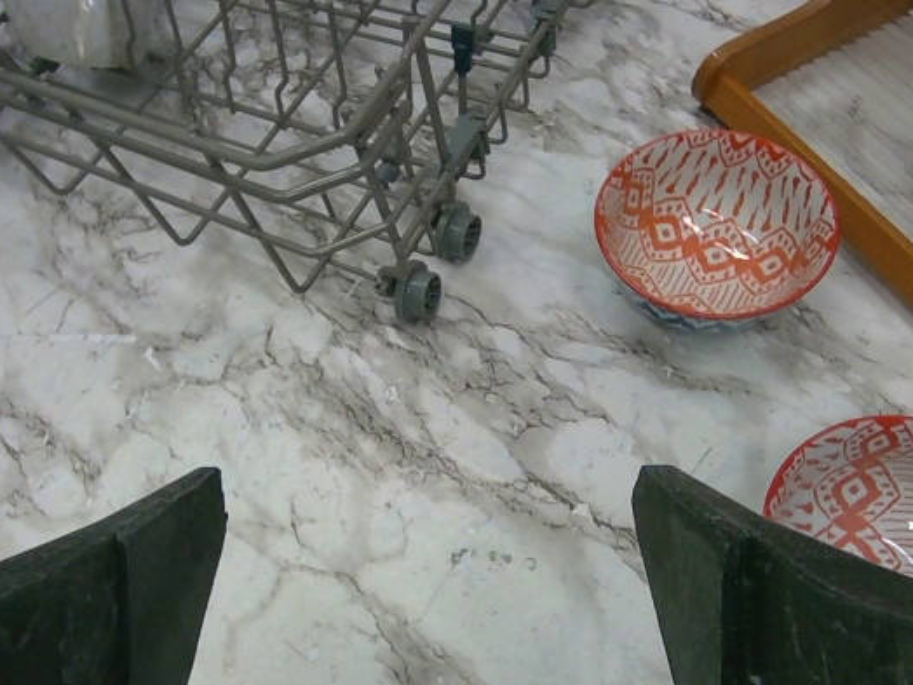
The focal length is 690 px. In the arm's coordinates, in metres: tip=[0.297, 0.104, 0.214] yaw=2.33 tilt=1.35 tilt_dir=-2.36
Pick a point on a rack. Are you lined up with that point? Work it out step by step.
Rack: pixel (309, 112)
Going straight down, the gripper lands at: (495, 622)
Gap right in the picture ≈ -0.121 m
Gap up in the picture ≈ 0.355 m
Picture right, in the arm's axes = (cos(yaw), sin(yaw)) = (cos(2.33), sin(2.33)) = (-0.688, 0.725)
Picture up, in the arm's axes = (-sin(yaw), cos(yaw)) = (-0.725, -0.688)
Move = gap right × picture right + gap up × picture up = -0.121 × (-0.688, 0.725) + 0.355 × (-0.725, -0.688) = (-0.174, -0.332) m
Target = tip + move = (0.297, 0.104) + (-0.174, -0.332) = (0.123, -0.228) m
Distance to move = √((-0.174)² + (-0.332)²) = 0.375 m
Lined up (within 0.02 m)? 0.375 ≥ 0.02, so no
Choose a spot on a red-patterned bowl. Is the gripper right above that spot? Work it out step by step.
Red-patterned bowl: pixel (908, 494)
Going straight down, the gripper lands at: (495, 622)
Gap right in the picture ≈ 0.191 m
Gap up in the picture ≈ 0.045 m
Picture right, in the arm's axes = (cos(yaw), sin(yaw)) = (cos(2.33), sin(2.33)) = (-0.688, 0.725)
Picture up, in the arm's axes = (-sin(yaw), cos(yaw)) = (-0.725, -0.688)
Move = gap right × picture right + gap up × picture up = 0.191 × (-0.688, 0.725) + 0.045 × (-0.725, -0.688) = (-0.164, 0.108) m
Target = tip + move = (0.297, 0.104) + (-0.164, 0.108) = (0.133, 0.212) m
Distance to move = √((-0.164)² + 0.108²) = 0.196 m
Lined up (within 0.02 m)? 0.196 ≥ 0.02, so no
